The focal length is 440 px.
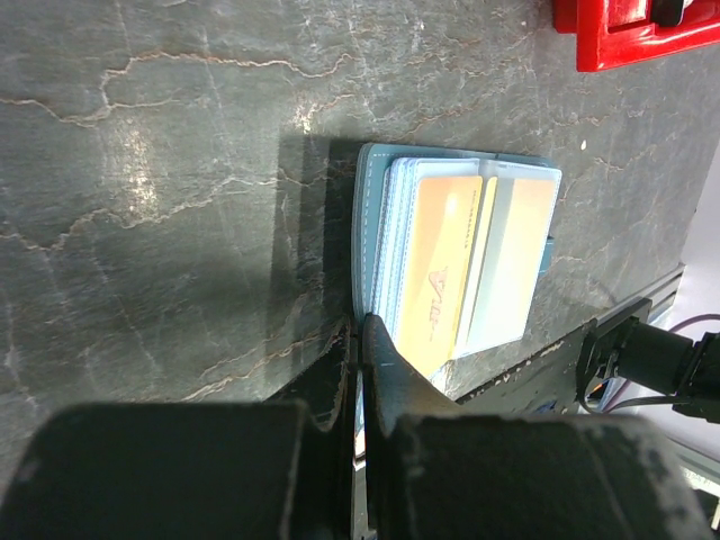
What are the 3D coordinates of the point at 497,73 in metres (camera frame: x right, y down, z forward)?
(0.058, -0.087, 0.193)

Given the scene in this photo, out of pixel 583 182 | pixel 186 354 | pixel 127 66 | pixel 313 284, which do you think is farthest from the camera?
pixel 583 182

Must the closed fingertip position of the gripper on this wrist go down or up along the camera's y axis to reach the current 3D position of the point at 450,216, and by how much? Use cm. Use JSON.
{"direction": "up", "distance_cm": 4.1}

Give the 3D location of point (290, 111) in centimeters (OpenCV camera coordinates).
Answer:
(-2.2, -4.6, 12.8)

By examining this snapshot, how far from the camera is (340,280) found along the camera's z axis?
0.535ft

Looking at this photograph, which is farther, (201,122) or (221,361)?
(221,361)

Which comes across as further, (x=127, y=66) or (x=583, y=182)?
(x=583, y=182)

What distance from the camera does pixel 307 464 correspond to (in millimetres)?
42

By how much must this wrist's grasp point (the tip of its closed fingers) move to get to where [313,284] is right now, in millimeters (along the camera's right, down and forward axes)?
(-17, -15, 5)

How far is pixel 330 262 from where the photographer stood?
15.7cm

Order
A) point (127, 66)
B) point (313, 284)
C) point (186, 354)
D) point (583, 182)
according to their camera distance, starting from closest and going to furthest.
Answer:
point (127, 66)
point (186, 354)
point (313, 284)
point (583, 182)

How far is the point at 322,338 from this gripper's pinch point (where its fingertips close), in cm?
2.2

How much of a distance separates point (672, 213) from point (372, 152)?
52.6 cm

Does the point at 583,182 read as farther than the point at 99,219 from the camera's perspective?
Yes

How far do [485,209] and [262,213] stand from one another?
0.101 m

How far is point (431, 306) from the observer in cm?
18.1

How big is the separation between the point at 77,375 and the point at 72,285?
0.077 ft

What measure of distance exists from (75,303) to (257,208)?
5.2 centimetres

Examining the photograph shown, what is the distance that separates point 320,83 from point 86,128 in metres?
0.065

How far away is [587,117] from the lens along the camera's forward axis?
0.894 ft

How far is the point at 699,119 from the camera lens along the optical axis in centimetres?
48.1

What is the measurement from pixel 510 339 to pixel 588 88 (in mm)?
158

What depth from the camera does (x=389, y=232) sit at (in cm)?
15.1

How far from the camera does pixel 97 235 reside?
10.2 cm

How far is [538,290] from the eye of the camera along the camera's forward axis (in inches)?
11.68

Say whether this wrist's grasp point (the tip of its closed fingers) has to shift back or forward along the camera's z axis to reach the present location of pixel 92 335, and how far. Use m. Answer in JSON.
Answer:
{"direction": "back", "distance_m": 0.041}

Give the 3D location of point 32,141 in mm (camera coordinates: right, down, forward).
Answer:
(-68, -27, 89)
